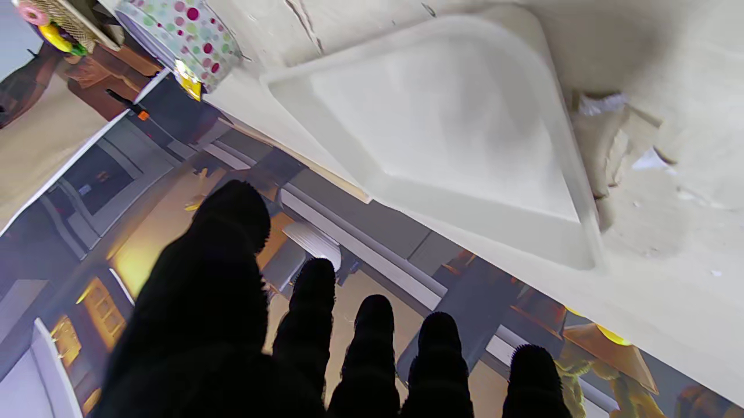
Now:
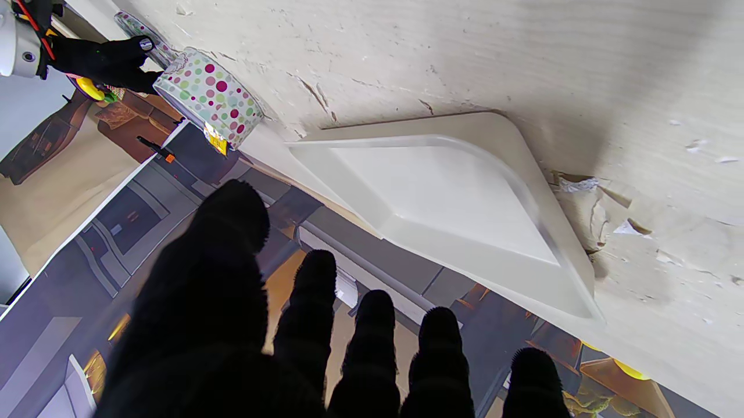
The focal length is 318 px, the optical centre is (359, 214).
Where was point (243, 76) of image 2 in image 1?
[217, 5]
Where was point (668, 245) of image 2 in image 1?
[693, 179]
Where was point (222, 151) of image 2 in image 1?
[195, 96]
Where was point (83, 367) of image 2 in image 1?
[51, 330]
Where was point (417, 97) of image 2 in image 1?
[419, 1]
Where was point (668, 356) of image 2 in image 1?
[658, 317]
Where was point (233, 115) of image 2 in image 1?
[207, 50]
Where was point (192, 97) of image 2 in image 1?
[158, 24]
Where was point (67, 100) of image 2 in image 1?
[33, 54]
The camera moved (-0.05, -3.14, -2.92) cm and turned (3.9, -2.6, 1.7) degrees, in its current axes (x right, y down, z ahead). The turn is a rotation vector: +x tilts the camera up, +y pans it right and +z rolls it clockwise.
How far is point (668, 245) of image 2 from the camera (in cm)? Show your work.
Same point in image 1: (693, 179)
Lens distortion: small
Corrected for the turn = (693, 179) rotated by (-3.9, 2.6, -1.7) degrees = (722, 189)
Parallax in y = 189 − 245 = -56 px
Pixels from centre = 189 − 214 = -25 px
Depth = (focal length × move down − pixels from centre × move ahead) ÷ parallax = (318 × (-3.14) − (-25) × (-2.92)) ÷ (-56) = (-998.52 − 73) ÷ (-56) = -1071.52 ÷ (-56) = 19.1 cm
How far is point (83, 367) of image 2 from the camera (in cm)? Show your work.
Same point in image 1: (51, 330)
Lens distortion: small
Corrected for the turn = (51, 330) rotated by (-3.9, 2.6, -1.7) degrees = (74, 359)
Parallax in x = 74 − 83 = -9 px, too small to triangulate
Estimated depth ≈ 73.7 cm
